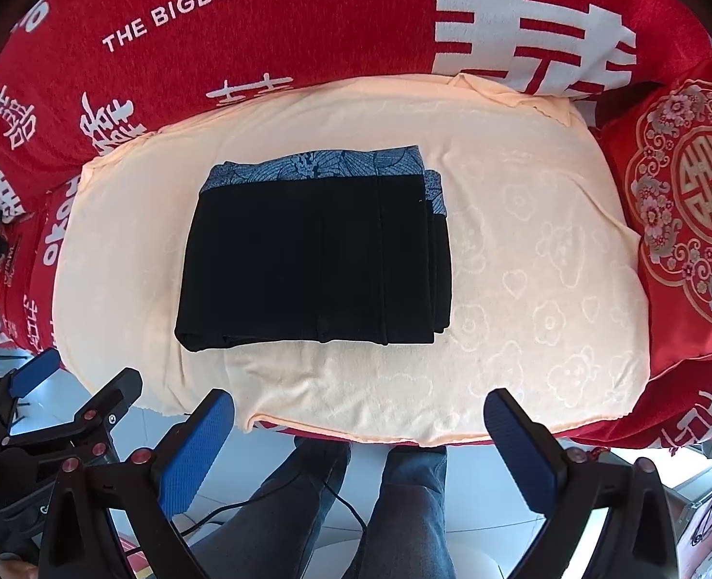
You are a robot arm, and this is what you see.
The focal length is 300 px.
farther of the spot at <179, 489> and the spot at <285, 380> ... The spot at <285, 380>
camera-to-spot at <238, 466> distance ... 78.5 cm
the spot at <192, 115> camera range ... 39.1 cm
